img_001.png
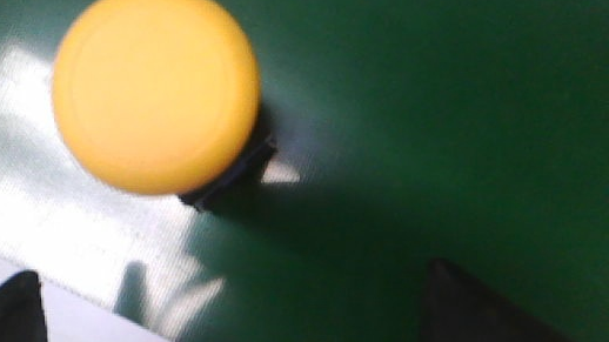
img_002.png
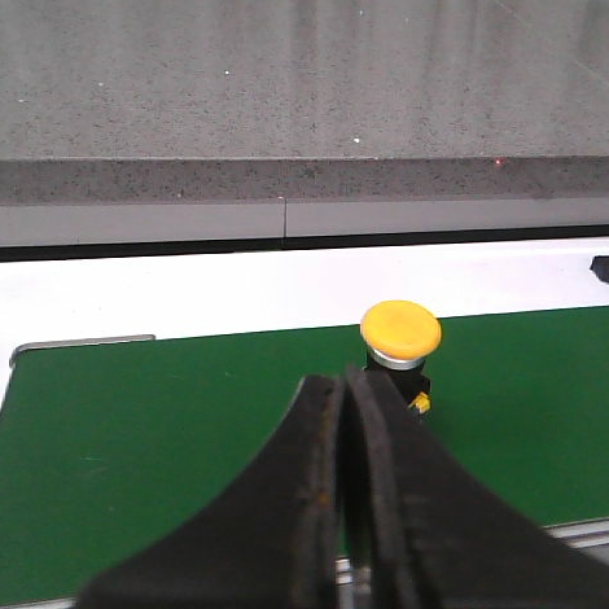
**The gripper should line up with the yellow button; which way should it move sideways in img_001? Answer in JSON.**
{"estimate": "left"}

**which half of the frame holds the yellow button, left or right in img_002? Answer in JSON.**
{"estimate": "right"}

